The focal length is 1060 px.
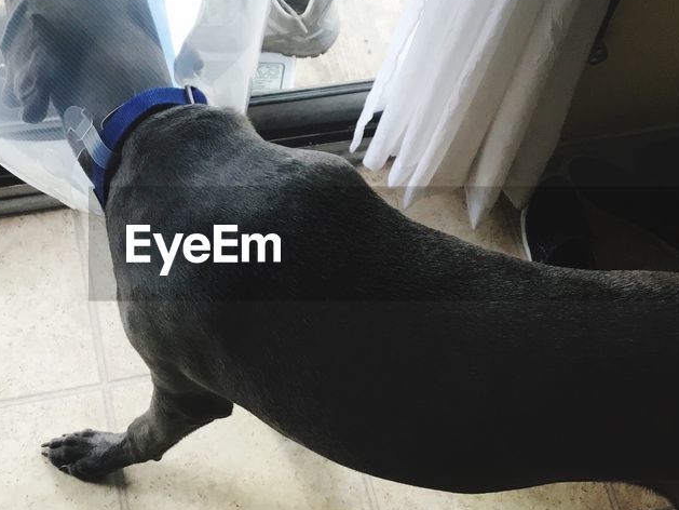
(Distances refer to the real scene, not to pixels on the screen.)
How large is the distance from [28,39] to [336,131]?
85 centimetres

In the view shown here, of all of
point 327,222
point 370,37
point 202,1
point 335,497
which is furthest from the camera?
point 370,37

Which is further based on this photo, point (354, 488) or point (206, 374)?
point (354, 488)

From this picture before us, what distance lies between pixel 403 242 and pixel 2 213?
937 mm

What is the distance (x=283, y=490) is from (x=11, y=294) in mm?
520

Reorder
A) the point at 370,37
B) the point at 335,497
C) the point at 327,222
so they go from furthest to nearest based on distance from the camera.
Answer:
the point at 370,37, the point at 335,497, the point at 327,222

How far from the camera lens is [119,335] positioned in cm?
160

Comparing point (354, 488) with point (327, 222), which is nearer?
point (327, 222)

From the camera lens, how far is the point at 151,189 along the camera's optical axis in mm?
987

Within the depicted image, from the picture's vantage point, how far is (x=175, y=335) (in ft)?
3.32

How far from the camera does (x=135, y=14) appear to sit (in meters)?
1.09

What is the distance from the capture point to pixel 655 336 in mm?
951

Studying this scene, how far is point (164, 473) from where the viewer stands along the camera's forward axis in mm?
1501

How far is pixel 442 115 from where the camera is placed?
1.51 metres

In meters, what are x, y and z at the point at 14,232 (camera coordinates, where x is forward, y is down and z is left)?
(1.68, -0.04, 0.52)

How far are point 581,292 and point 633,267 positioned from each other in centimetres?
85

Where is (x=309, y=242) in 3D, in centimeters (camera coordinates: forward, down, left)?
(94, -1, 3)

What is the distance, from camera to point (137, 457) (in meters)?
1.40

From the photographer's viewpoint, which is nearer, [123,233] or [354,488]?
[123,233]

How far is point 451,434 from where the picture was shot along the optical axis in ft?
3.13

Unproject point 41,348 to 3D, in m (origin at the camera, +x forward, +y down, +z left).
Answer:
(1.59, 0.14, 0.45)

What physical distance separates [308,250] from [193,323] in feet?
0.43

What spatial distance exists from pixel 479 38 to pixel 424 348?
576 millimetres
